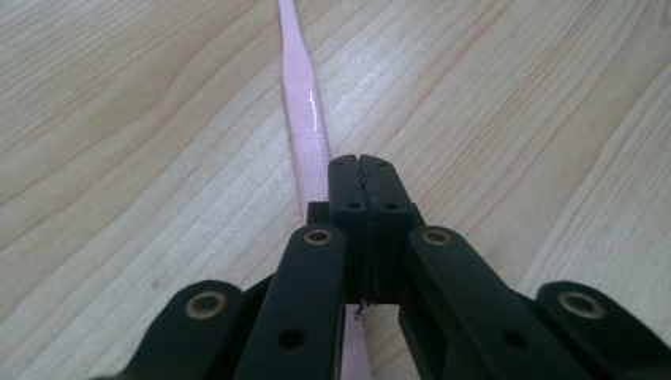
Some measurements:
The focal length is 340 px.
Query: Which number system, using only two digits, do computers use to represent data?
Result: Binary
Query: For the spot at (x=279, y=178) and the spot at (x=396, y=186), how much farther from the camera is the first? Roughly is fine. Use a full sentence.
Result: Compared with the spot at (x=396, y=186), the spot at (x=279, y=178) is farther from the lens by 0.03 metres.
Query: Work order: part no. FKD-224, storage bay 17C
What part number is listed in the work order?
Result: The part number listed is FKD-224.
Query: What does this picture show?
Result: It shows a black gripper above a slim pink object, which looks like a toothbrush handle, on a wood-grain surface.
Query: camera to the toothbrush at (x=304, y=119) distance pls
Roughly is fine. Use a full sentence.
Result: The toothbrush at (x=304, y=119) lies at roughly 0.13 metres from the camera.
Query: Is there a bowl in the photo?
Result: No, there is no bowl in the photo.
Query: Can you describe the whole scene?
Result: A black gripper with its jaws together reaches in from the bottom of the view. Behind and beneath it, a long, slim pink object with a ridged section lies on a light wood-grain surface. Nothing else is on the visible part of the surface.
